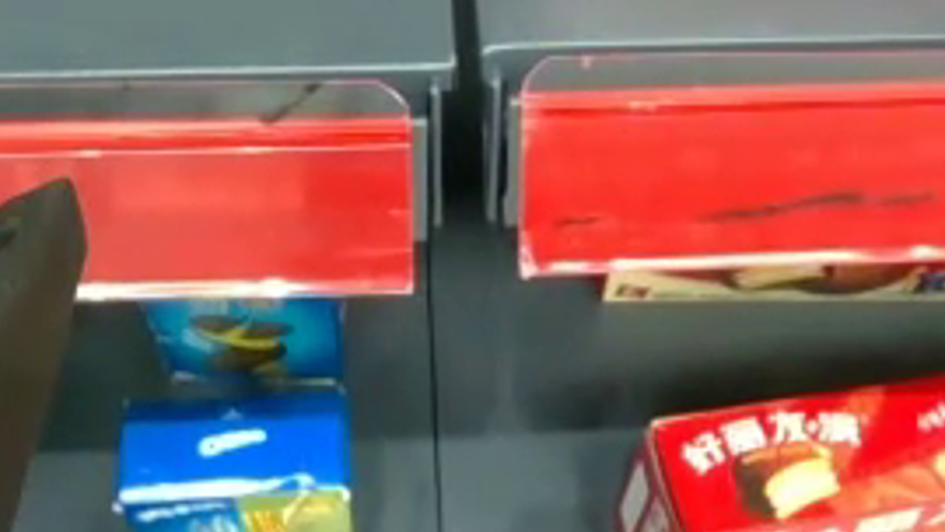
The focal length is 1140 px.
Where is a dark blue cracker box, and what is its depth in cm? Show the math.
Location: (232, 498)
Edges: (116, 501), (347, 485)
Apparent size = √((347 - 116)² + (501 - 485)²) = 232 px
Real size ≈ 9.6 cm
Depth = focal length × real size / apparent size = 1140 × 9.6 / 232 = 47.2 cm
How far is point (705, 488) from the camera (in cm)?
49.8
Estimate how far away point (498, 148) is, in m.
0.230
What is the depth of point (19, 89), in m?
0.221
